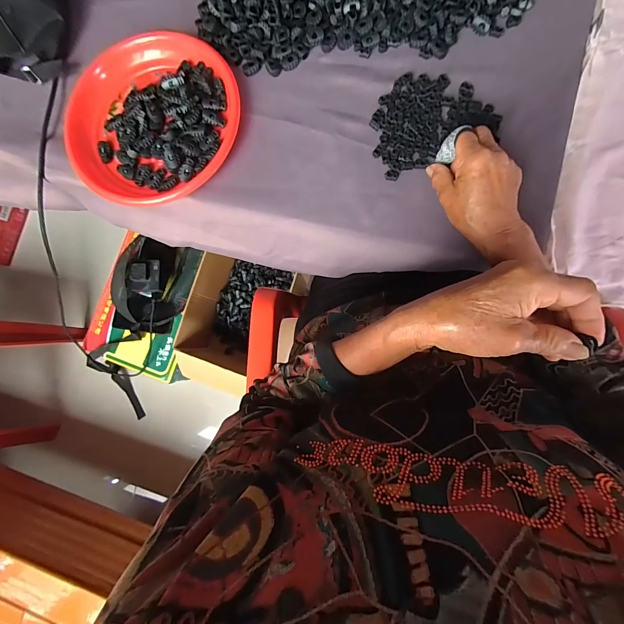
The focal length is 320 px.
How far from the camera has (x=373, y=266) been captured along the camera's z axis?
39.1 centimetres

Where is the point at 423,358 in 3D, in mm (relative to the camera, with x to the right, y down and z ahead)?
(104, 43, 295)

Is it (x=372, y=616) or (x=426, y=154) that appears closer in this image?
(x=372, y=616)

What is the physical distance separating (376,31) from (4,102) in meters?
0.526

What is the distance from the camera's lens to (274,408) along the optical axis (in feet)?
0.952

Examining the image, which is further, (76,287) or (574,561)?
(76,287)

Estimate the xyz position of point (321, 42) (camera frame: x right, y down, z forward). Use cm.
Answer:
(1.2, -33.9, 39.6)

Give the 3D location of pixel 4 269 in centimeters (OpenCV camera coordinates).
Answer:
(-102.4, -14.2, 104.9)

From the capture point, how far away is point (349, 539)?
0.164m

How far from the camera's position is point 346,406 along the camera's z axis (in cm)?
27.5

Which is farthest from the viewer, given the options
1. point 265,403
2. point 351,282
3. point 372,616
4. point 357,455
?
point 351,282

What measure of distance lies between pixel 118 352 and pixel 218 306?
0.950 ft

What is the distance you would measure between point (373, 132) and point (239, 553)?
0.418m

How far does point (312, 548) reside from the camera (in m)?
0.164

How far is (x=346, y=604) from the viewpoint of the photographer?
0.140m

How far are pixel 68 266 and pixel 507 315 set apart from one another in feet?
4.088

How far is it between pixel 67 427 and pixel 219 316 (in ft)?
2.270

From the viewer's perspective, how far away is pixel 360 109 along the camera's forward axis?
384 mm

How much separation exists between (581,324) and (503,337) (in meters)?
0.061

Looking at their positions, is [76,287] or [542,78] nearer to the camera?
[542,78]

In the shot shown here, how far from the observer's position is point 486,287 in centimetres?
20.7

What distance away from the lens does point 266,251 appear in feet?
1.393

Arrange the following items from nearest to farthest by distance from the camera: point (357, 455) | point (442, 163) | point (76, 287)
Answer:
point (357, 455) → point (442, 163) → point (76, 287)
